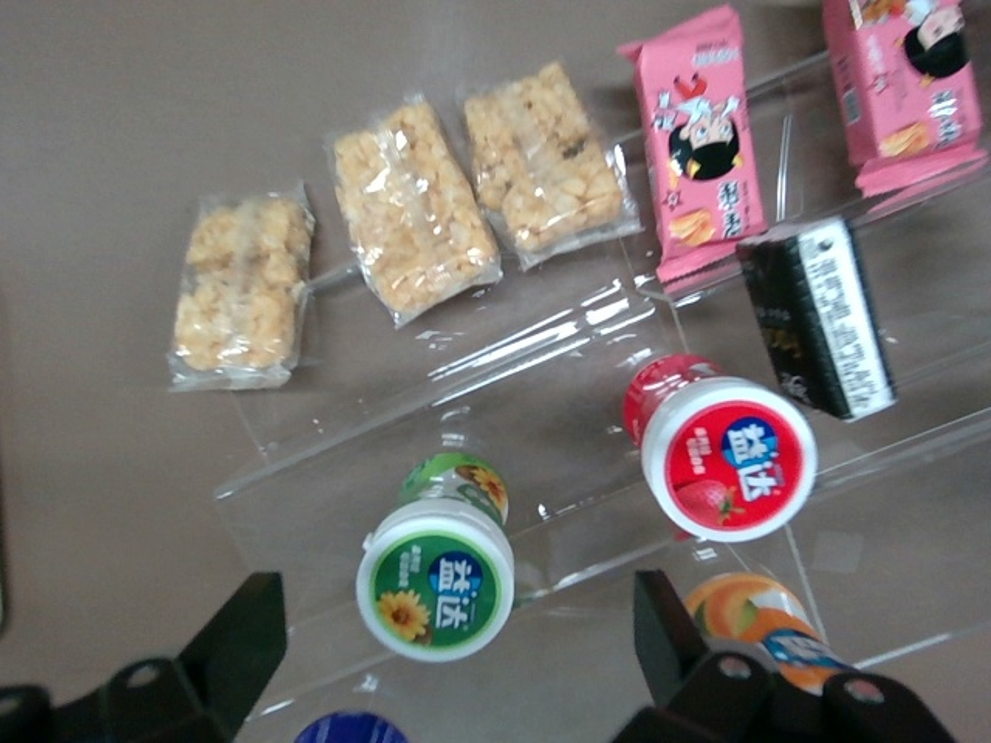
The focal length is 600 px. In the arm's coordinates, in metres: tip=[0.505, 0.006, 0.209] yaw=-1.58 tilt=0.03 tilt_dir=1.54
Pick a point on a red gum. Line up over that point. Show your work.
Red gum: at (716, 449)
Going straight down, the gripper lands at: (498, 414)
Offset right in the image ≈ 0.080 m
Offset up in the image ≈ 0.021 m, after correcting for the viewing angle (in raw pixels, the point is below the landing spot)
Image right, in the arm's axes = (cos(yaw), sin(yaw)) = (cos(-1.58), sin(-1.58)) = (-0.009, -1.000)
Image up, in the arm's axes = (-sin(yaw), cos(yaw)) = (1.000, -0.009)
Move = offset right * image right + offset up * image up = 0.080 * (-0.009, -1.000) + 0.021 * (1.000, -0.009) = (0.020, -0.080) m
Target = tip + move = (0.505, 0.006) + (0.020, -0.080) = (0.525, -0.074) m
Distance to move = sqrt(0.020^2 + (-0.080)^2) = 0.082 m
Lined up before the move (within 0.02 m)? 0.082 >= 0.02, so no
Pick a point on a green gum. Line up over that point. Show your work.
Green gum: at (437, 565)
Going straight down, the gripper lands at: (498, 414)
Offset right in the image ≈ -0.014 m
Offset up in the image ≈ -0.019 m
Image right, in the arm's axes = (cos(yaw), sin(yaw)) = (cos(-1.58), sin(-1.58)) = (-0.009, -1.000)
Image up, in the arm's axes = (-sin(yaw), cos(yaw)) = (1.000, -0.009)
Move = offset right * image right + offset up * image up = -0.014 * (-0.009, -1.000) + (-0.019) * (1.000, -0.009) = (-0.019, 0.014) m
Target = tip + move = (0.505, 0.006) + (-0.019, 0.014) = (0.486, 0.020) m
Distance to move = sqrt((-0.019)^2 + 0.014^2) = 0.024 m
Lined up before the move (within 0.02 m)? 0.024 >= 0.02, so no
